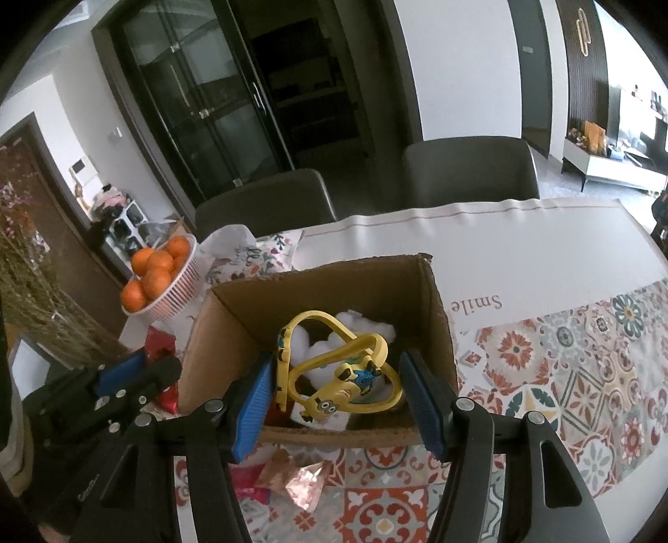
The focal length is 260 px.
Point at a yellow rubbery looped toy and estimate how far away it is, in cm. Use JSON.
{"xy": [353, 379], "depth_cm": 10.3}
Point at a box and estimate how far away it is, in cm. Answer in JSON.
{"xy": [242, 317], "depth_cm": 30.4}
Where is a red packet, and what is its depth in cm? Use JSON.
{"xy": [161, 343], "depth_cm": 13.0}
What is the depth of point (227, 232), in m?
0.426
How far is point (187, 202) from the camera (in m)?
1.463
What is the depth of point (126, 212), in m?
1.254
